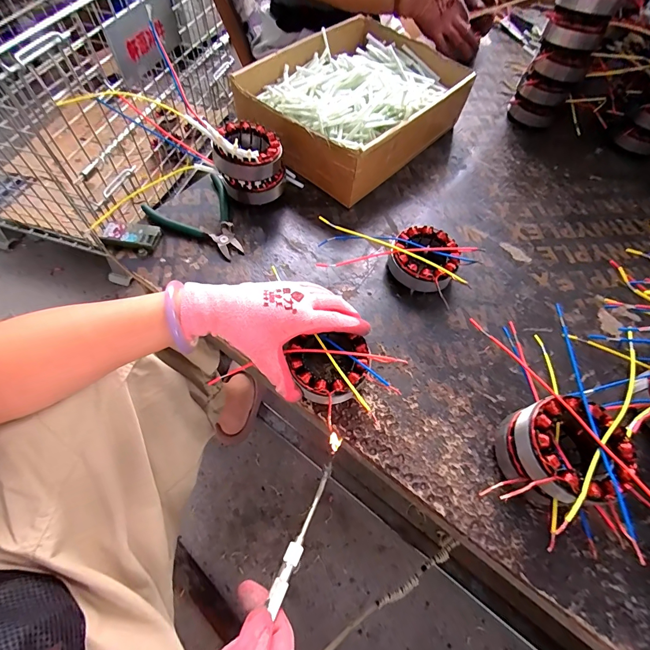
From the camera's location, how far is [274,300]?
33.0cm

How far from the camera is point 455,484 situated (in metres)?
0.34

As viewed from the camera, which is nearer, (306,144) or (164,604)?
(164,604)

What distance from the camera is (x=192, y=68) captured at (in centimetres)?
107.8

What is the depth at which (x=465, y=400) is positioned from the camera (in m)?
0.39

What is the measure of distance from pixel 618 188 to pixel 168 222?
71.0cm

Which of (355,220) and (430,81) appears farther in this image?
(430,81)

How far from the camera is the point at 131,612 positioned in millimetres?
342

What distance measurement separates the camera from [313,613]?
2.375ft

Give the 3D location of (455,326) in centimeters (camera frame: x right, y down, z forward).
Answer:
(16.0, 0.1, 43.2)

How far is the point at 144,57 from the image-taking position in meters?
0.86

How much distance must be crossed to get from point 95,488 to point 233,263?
11.18 inches

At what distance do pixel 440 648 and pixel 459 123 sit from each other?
1.01m

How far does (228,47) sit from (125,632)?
1423 mm

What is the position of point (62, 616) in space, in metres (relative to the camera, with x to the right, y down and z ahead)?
(-0.218, 0.241, 0.293)

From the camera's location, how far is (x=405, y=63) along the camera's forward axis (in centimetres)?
60.5

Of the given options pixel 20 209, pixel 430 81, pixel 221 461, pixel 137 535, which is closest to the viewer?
pixel 137 535

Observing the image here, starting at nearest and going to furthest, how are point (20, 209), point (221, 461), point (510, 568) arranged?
point (510, 568) < point (221, 461) < point (20, 209)

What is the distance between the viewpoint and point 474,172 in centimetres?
57.9

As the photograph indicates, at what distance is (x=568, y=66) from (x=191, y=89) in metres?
1.05

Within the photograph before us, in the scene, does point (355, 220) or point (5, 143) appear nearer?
point (355, 220)

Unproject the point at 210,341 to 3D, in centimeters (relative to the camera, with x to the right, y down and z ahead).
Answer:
(-15.4, 2.3, 47.2)

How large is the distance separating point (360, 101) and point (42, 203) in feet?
3.06
